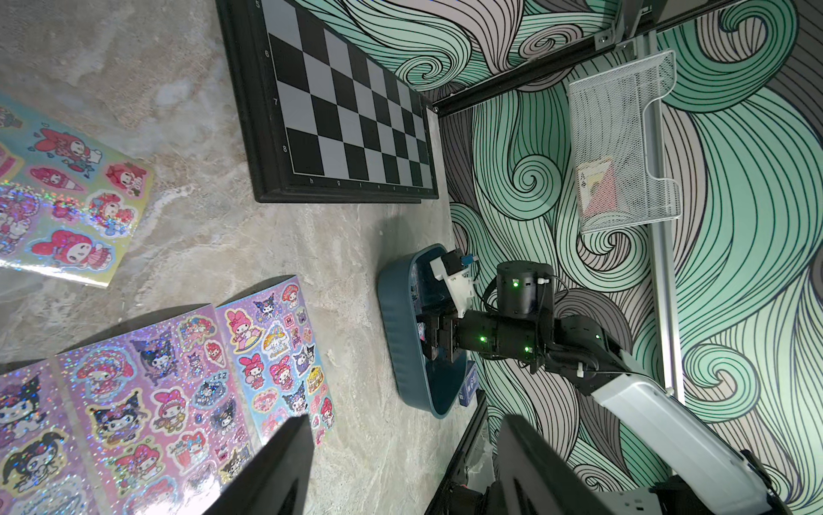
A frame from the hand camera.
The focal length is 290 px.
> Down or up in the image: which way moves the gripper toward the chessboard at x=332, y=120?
up
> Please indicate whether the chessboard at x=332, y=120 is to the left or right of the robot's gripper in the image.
left
